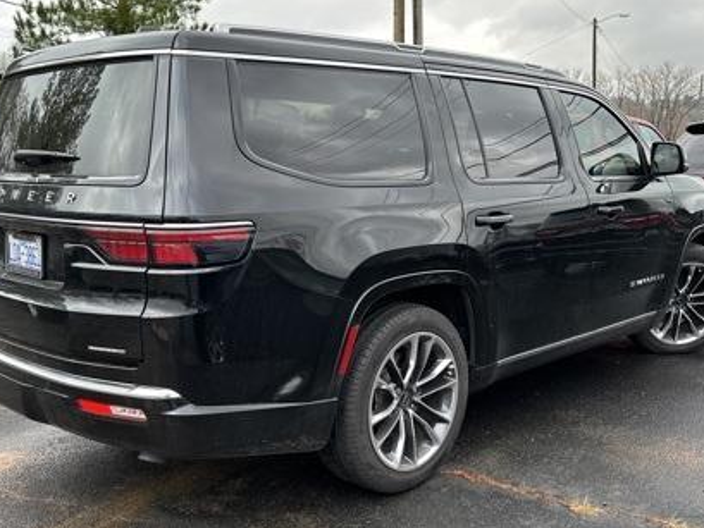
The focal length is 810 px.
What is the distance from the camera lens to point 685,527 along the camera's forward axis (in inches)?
127

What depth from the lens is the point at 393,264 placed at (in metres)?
3.31

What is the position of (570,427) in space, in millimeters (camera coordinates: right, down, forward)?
(1186, 887, 4364)

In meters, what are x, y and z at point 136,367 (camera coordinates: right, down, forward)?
(-0.75, 0.36, 2.82)

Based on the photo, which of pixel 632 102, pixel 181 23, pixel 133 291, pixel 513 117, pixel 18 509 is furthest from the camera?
pixel 632 102

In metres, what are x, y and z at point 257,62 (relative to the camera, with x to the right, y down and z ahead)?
(-0.35, -0.75, 3.11)

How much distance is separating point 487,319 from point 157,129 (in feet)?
5.86

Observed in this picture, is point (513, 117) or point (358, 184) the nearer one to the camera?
point (358, 184)

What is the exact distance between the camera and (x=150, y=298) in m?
2.77

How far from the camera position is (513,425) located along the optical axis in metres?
4.39

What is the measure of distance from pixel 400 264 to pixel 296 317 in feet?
1.84

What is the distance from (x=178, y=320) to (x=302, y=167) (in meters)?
0.78

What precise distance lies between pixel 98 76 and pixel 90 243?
70 cm

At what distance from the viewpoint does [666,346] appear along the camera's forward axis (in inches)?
224

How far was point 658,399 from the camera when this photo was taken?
481 centimetres

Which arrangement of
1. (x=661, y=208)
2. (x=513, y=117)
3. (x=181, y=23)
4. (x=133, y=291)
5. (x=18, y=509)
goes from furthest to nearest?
(x=181, y=23) → (x=661, y=208) → (x=513, y=117) → (x=18, y=509) → (x=133, y=291)

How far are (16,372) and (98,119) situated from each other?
41.2 inches

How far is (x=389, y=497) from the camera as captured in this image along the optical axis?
3504mm

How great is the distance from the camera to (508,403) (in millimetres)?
4765

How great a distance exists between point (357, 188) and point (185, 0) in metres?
17.5

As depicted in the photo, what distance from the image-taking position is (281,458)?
13.0 feet

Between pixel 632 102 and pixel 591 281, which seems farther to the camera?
pixel 632 102
